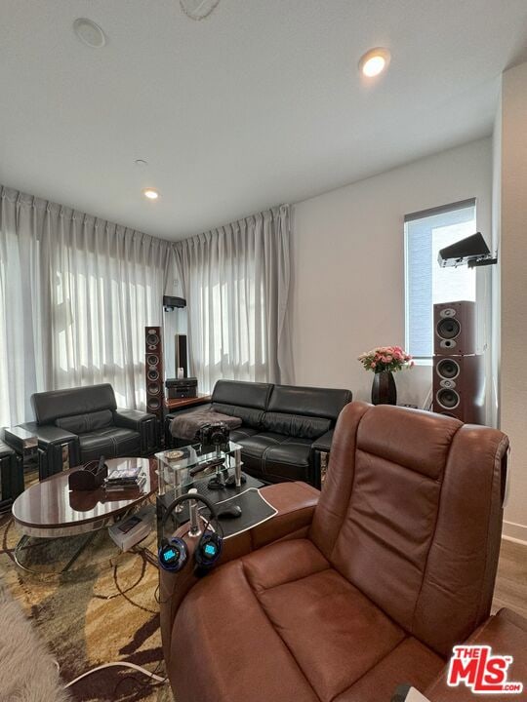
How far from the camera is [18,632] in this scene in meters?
1.30

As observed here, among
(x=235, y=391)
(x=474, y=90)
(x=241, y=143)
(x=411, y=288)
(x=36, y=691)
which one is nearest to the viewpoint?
(x=36, y=691)

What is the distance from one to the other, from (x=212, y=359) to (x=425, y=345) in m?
2.72

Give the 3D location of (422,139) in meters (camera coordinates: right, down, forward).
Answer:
(1.28, -1.70, 2.35)

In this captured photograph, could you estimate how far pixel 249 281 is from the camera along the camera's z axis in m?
3.79

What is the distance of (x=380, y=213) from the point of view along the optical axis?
9.45 ft

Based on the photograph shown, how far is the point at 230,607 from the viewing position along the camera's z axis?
0.94 meters

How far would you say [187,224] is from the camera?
3.91 m

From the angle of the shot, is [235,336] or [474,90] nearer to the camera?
[474,90]

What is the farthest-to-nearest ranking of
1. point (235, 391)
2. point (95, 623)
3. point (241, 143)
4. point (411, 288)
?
point (235, 391)
point (411, 288)
point (241, 143)
point (95, 623)

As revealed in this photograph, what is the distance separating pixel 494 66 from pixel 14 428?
14.5 feet

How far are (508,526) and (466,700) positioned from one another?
1.76m

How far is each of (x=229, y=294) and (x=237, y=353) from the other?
0.81 metres

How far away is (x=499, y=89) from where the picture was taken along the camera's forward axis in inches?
73.5

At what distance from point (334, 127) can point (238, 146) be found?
755 millimetres

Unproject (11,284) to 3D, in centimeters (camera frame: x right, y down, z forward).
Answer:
(-258, -68, 299)

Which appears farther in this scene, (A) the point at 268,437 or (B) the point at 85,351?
(B) the point at 85,351

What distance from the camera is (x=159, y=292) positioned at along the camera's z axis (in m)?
4.38

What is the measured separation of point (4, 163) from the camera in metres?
2.50

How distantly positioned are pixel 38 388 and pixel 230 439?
7.18 ft

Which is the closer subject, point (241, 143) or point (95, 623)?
point (95, 623)

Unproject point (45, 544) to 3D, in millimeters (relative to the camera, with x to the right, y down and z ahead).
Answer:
(-1417, 1258, 1899)

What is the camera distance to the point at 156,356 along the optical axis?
3.64 meters
